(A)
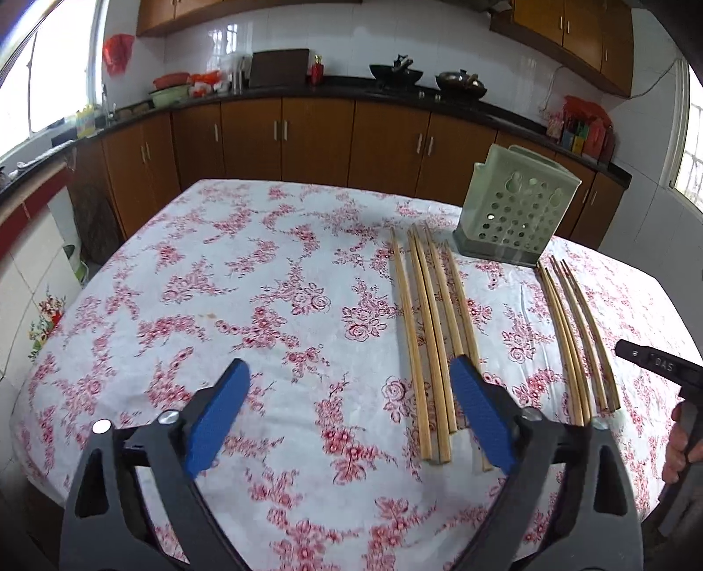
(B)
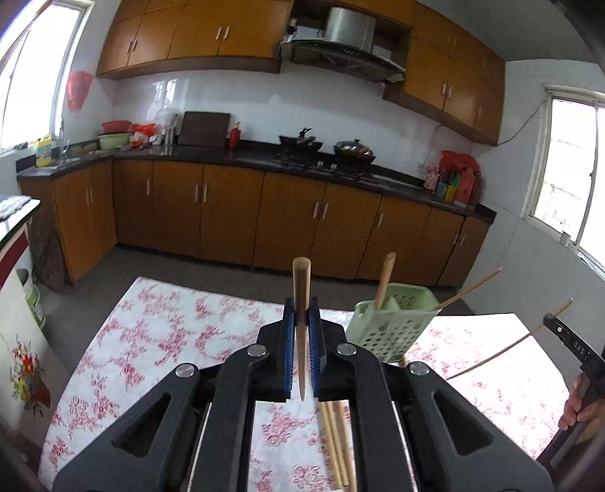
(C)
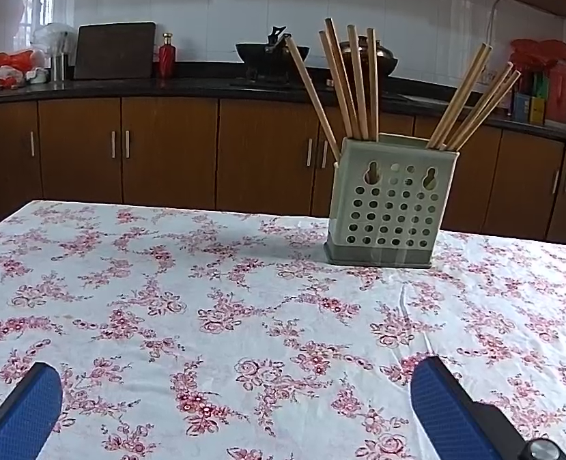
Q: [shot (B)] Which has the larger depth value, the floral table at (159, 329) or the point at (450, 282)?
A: the point at (450, 282)
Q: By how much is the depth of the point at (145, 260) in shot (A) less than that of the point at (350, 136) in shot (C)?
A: 6.9 in
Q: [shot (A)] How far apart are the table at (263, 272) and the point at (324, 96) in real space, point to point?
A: 50.5 in
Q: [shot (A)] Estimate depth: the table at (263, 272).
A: 10.3 in
